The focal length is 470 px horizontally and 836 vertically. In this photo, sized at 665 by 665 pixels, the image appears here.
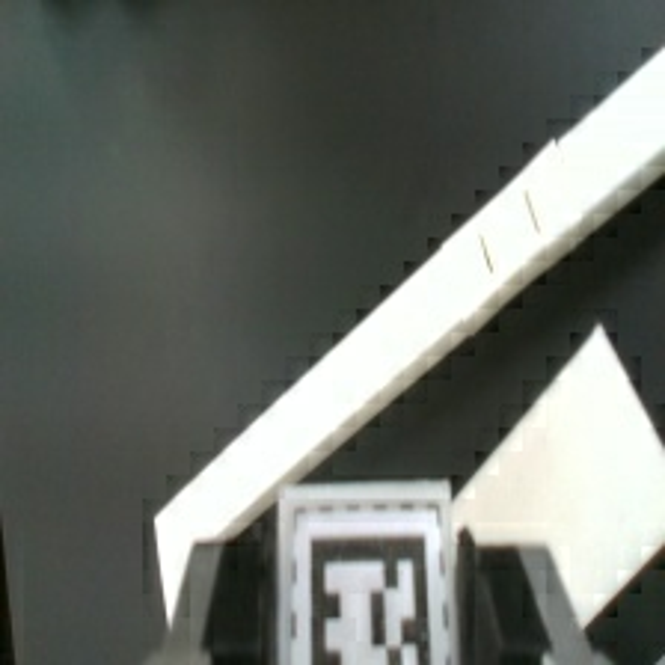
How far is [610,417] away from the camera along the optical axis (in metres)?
0.12

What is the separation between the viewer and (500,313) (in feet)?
0.74

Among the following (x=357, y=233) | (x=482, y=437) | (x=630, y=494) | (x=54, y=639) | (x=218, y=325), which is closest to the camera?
(x=630, y=494)

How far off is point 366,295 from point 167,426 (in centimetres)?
13.8

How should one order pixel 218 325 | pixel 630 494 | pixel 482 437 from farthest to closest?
pixel 218 325 > pixel 482 437 > pixel 630 494

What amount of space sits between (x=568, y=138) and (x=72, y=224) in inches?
12.73

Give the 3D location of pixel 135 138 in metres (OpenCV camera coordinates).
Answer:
(-0.140, -0.073, 0.326)

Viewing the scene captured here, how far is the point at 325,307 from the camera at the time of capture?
0.859 feet

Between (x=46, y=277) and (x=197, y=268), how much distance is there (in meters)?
0.14

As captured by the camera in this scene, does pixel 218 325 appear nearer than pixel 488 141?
No

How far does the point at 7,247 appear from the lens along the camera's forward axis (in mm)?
368

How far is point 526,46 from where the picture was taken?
0.23 metres

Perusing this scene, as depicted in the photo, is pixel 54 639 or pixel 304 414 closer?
pixel 304 414

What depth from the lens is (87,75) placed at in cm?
34.9

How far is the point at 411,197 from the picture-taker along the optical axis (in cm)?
24.7

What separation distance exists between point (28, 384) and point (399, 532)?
35.2cm

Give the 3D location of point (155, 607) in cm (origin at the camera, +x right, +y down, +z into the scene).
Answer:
(-11.1, 9.7, 28.8)

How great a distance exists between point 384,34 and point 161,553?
20.1cm

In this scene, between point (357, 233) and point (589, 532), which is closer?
point (589, 532)

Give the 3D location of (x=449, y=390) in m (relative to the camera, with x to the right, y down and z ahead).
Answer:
(0.056, 0.018, 0.233)

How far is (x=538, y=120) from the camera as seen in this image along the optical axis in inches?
8.89

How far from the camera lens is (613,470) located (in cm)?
11.4

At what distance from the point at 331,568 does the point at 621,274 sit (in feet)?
0.59
